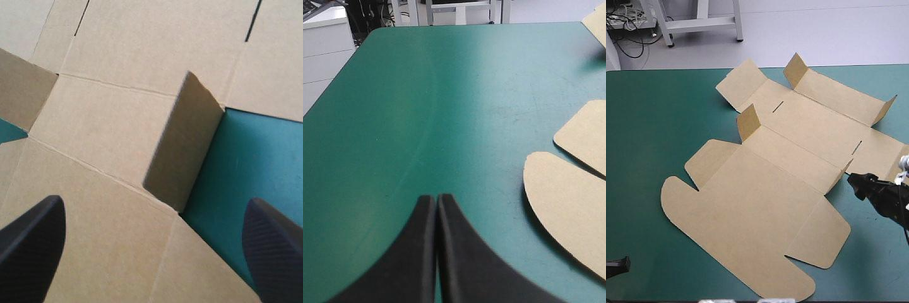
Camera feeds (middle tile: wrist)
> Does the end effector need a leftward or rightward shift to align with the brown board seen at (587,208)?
Right
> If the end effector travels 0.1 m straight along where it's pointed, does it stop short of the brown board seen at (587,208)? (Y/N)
Y
